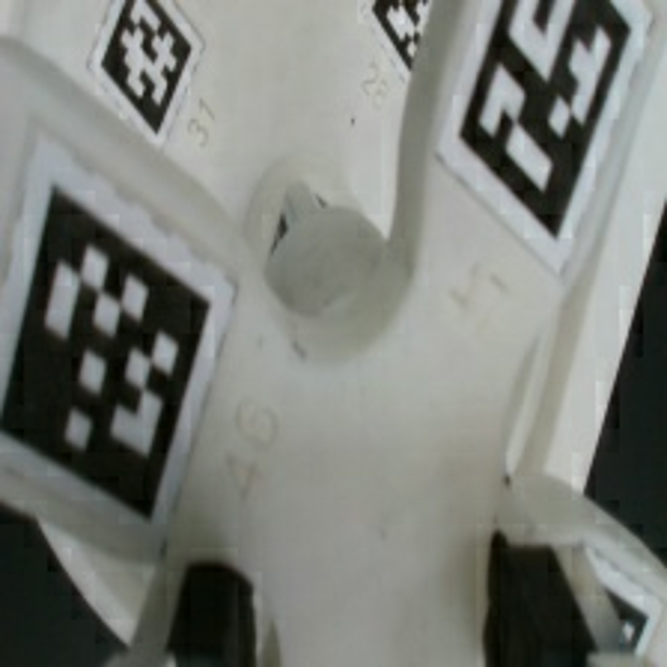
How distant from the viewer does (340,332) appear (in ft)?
0.237

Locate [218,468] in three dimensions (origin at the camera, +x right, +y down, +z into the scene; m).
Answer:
(-0.017, 0.011, 0.067)

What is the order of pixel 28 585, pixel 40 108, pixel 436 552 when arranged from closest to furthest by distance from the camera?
pixel 40 108
pixel 436 552
pixel 28 585

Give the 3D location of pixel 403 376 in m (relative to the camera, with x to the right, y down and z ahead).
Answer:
(0.010, 0.004, 0.070)

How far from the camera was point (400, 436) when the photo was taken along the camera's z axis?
7.1 cm

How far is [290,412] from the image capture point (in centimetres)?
6.7

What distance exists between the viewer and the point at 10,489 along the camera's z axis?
6.2 cm

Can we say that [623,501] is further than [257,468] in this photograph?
Yes

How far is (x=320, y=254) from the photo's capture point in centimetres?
10.6

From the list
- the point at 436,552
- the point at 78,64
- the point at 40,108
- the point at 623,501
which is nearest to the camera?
the point at 40,108

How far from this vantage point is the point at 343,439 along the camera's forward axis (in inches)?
2.75

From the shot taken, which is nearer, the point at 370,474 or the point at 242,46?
the point at 370,474

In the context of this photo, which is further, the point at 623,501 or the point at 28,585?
the point at 623,501

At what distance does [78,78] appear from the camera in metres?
0.147

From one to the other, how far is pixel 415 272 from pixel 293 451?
2.3cm

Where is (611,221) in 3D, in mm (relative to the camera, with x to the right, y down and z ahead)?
(98, -21, 169)

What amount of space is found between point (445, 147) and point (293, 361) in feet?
0.089

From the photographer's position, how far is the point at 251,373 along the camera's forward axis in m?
0.065

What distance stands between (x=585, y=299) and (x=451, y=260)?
132 mm

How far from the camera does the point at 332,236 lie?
11.0 centimetres

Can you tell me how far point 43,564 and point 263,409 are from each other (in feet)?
0.519

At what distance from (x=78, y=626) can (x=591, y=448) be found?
0.209 m

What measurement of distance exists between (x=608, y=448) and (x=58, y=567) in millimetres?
242
